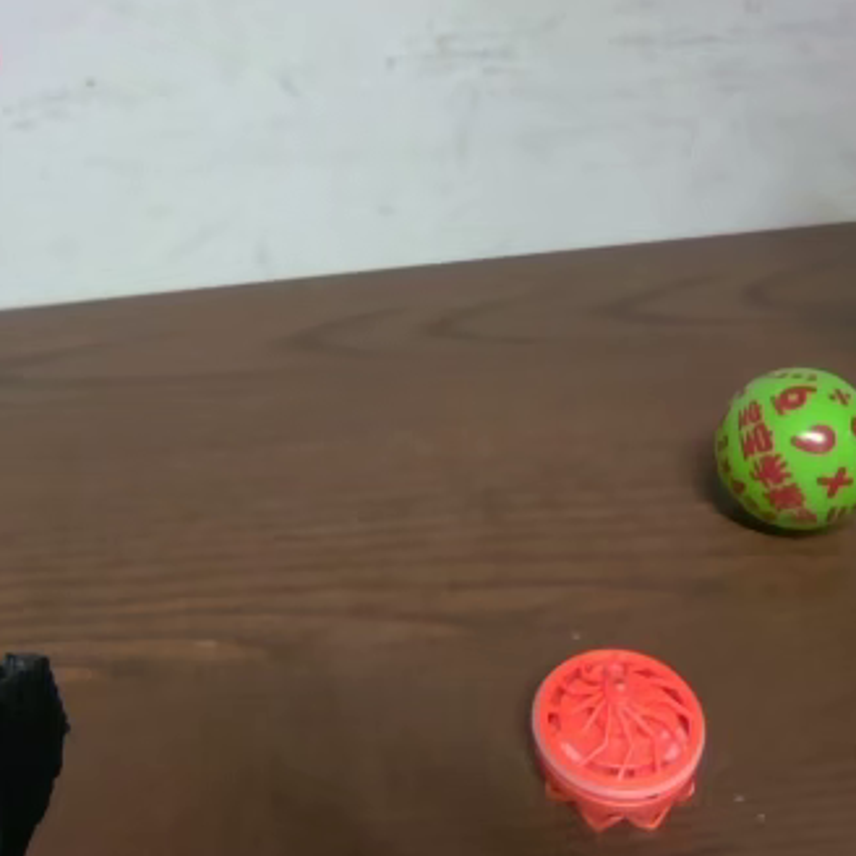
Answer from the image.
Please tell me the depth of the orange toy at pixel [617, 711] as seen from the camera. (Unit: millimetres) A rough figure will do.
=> 260
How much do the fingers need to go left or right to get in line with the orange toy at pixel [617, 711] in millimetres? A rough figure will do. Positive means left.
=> -53
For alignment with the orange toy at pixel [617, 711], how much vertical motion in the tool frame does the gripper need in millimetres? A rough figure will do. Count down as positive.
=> 128
